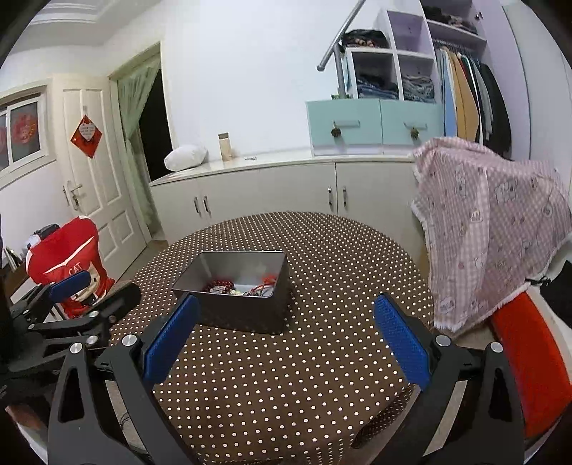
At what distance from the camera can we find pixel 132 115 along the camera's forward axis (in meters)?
1.59

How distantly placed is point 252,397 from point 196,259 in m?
0.21

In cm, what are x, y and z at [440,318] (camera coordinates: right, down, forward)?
(60.5, 33.4, 65.9)

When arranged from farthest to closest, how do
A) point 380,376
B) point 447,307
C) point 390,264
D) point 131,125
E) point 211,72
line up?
point 131,125 > point 211,72 > point 447,307 > point 390,264 > point 380,376

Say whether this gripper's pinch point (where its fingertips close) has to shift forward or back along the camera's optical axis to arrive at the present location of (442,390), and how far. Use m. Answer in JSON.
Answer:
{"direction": "back", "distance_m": 0.089}

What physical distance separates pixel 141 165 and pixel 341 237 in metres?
2.55

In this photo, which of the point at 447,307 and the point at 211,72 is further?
the point at 211,72

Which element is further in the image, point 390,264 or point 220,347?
point 390,264

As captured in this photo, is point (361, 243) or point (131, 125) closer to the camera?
point (361, 243)

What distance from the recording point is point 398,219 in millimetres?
1030

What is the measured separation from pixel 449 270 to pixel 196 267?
2.955 ft

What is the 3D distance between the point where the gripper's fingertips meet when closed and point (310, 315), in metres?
0.17

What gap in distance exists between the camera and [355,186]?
1.00m

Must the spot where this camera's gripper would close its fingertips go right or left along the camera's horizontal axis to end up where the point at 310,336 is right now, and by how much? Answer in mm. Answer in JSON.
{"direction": "right", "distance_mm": 29}

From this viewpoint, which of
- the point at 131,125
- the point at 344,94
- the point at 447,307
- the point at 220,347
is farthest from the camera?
the point at 131,125

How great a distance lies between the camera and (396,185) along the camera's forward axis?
956mm

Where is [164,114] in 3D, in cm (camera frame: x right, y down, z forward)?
(-121.2, -118.4, 174.1)

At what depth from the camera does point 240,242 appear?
0.49m

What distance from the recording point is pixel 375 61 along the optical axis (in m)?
0.89

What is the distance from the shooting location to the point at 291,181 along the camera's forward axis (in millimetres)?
1056

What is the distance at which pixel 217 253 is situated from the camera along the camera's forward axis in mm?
326

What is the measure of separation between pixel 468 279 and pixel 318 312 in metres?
0.62

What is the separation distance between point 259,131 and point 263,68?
460 millimetres

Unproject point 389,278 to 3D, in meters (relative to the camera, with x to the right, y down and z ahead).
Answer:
(0.163, 0.070, 0.313)

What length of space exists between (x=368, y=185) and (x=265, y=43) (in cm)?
117.0

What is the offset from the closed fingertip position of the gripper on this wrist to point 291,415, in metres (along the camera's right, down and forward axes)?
(0.005, 0.140, 0.030)

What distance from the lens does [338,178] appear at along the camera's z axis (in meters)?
1.00
